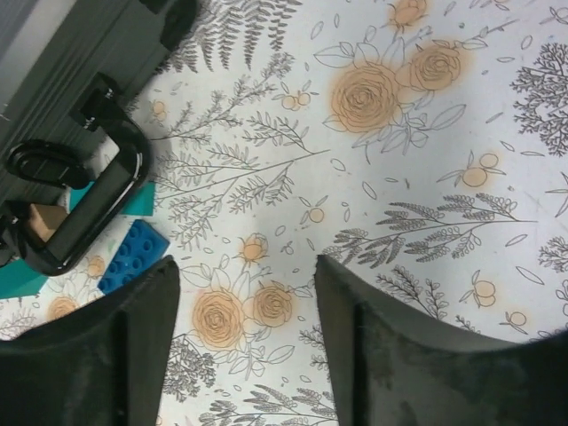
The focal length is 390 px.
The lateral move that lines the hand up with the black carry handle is 14.2 cm to the left.
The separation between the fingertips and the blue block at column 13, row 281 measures 25.7 cm.
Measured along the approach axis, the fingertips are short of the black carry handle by 7.5 cm.
